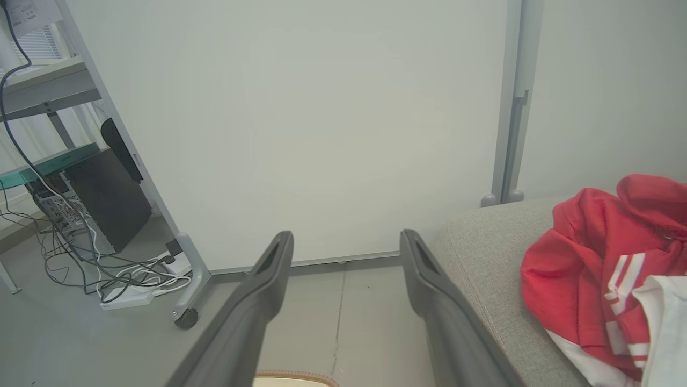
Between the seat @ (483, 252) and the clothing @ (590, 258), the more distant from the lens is the seat.
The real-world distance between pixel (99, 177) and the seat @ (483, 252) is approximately 1773 millimetres.
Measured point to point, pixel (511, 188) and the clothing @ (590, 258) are 573 millimetres apart.
